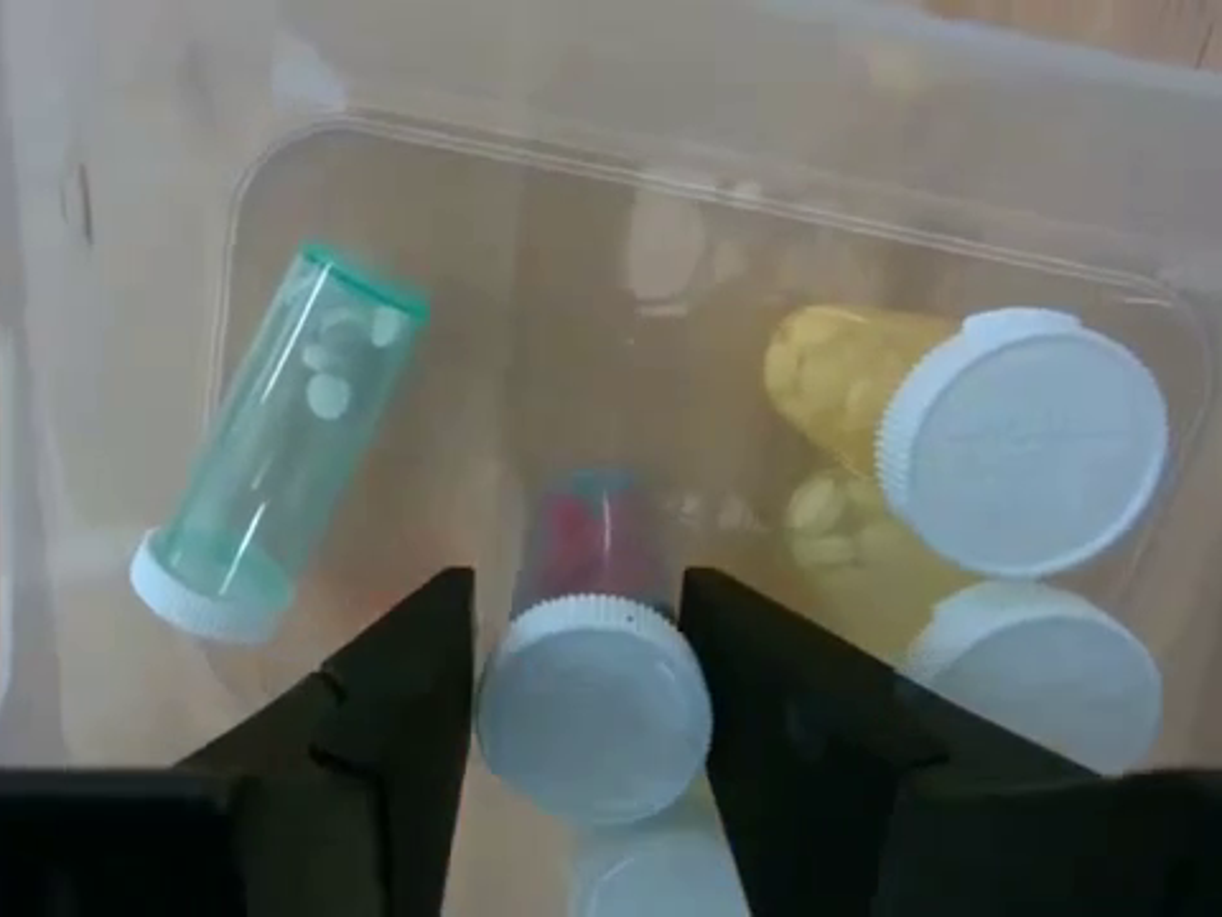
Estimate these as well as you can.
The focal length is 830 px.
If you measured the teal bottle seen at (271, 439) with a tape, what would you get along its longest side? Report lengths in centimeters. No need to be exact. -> 6 cm
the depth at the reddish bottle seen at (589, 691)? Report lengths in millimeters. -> 88 mm
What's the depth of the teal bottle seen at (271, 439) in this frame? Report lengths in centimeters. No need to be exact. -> 13 cm
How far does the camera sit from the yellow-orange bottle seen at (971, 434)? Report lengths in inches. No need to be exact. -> 3 in
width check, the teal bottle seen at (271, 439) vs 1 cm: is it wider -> Yes
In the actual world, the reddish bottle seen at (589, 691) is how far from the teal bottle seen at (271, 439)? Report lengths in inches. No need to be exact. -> 3 in
